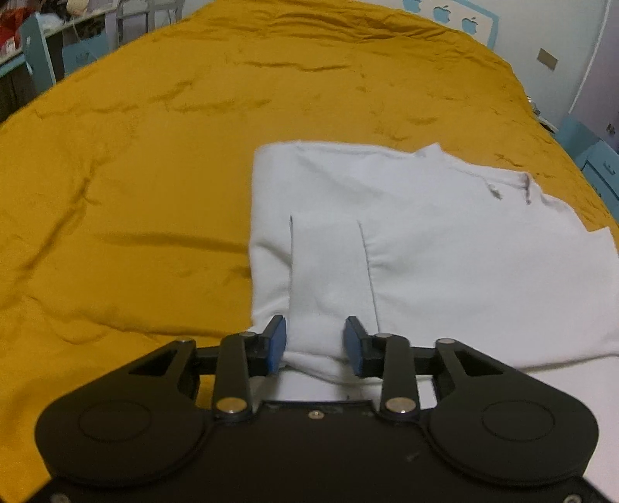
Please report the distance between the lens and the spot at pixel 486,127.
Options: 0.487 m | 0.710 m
0.487 m
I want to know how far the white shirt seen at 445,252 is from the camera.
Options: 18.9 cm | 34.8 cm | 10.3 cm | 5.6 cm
18.9 cm
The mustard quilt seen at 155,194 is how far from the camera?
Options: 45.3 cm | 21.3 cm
21.3 cm
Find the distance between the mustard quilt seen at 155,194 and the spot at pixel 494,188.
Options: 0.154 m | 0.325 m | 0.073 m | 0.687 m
0.325 m
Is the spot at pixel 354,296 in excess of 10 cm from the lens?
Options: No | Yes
Yes
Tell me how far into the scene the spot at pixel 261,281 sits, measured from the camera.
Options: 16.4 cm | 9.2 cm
16.4 cm
